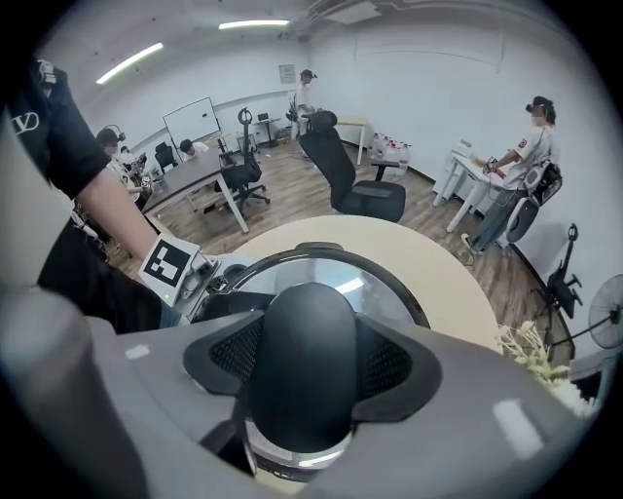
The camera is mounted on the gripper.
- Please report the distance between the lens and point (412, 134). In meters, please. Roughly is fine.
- approximately 1.9 metres
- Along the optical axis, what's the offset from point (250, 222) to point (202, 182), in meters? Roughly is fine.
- approximately -0.8 metres
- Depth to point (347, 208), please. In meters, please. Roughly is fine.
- approximately 1.2 metres
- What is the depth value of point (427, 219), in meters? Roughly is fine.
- approximately 1.6 metres
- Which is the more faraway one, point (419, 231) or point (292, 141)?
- point (292, 141)
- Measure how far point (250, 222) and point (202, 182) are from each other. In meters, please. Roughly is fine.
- approximately 0.8 metres
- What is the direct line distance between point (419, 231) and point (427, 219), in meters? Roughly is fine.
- approximately 0.3 metres
